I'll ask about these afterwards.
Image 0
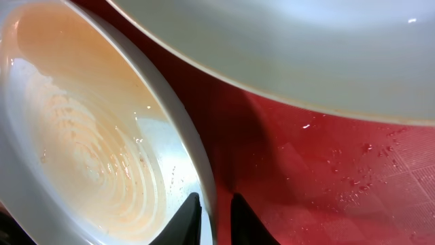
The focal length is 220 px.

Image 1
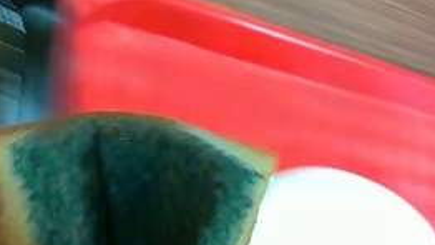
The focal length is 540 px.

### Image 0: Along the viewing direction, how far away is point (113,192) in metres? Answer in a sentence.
Judging by eye, point (113,192) is 0.129 m from the camera.

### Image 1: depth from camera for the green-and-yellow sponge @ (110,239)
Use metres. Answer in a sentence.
In camera coordinates, the green-and-yellow sponge @ (110,239) has a depth of 0.086 m.

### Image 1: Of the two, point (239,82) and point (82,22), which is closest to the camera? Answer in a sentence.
Of point (239,82) and point (82,22), nearest the camera position is point (82,22).

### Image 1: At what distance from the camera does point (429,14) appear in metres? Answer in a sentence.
Along the camera's viewing axis, point (429,14) is 0.372 m out.

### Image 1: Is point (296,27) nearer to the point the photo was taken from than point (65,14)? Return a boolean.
false

